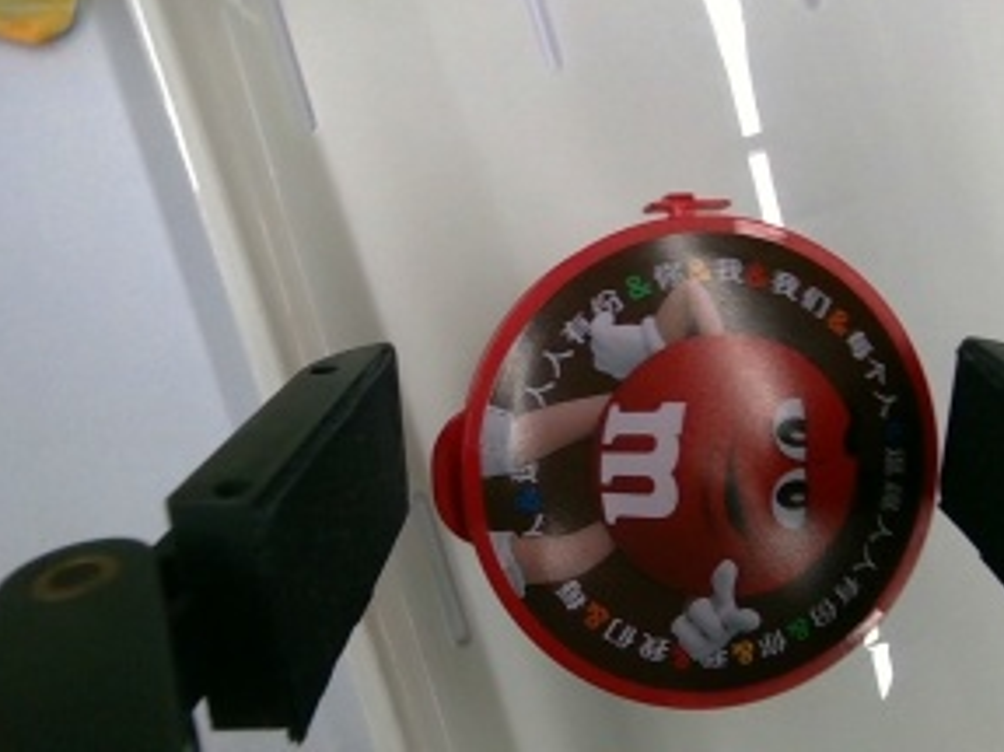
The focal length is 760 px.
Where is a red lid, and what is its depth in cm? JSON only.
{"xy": [687, 452], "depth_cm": 9.5}
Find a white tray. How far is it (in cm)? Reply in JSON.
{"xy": [449, 78], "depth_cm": 16.6}
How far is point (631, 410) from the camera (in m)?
0.09
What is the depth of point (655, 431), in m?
0.09
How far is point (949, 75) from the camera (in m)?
0.18
